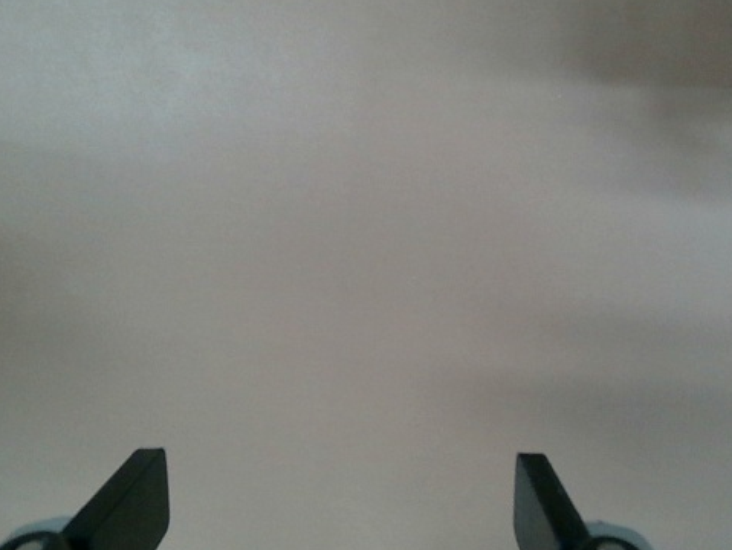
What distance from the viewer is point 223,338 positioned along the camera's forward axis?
60.5 cm

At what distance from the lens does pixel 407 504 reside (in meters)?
0.63

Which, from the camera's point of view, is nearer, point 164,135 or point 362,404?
point 164,135

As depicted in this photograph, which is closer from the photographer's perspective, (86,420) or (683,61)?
(683,61)

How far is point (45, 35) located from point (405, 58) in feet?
1.13

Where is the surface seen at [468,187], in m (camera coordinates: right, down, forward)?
(0.098, -0.084, 0.558)

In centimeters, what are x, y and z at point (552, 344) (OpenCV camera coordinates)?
(18.5, 6.9, 58.2)

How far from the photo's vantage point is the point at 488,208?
0.56 metres

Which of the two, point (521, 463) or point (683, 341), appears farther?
point (683, 341)

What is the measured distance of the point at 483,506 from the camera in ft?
2.04

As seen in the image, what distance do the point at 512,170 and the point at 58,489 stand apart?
0.58 meters

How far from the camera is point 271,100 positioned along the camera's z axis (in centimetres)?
55.6

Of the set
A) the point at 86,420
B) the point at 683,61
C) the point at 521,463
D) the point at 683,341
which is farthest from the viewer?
the point at 86,420

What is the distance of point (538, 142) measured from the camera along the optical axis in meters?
0.55

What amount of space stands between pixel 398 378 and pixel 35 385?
37.9cm

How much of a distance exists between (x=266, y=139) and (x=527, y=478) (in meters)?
0.48

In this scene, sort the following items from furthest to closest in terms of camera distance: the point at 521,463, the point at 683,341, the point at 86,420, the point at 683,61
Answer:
1. the point at 86,420
2. the point at 683,341
3. the point at 683,61
4. the point at 521,463

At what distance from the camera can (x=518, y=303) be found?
576 mm

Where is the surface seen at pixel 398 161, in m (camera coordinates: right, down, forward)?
(0.031, -0.108, 0.559)

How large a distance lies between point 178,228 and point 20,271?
6.75 inches

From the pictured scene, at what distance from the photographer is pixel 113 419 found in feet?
2.07

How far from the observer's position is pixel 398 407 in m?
0.61

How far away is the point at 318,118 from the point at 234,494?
40.0 centimetres
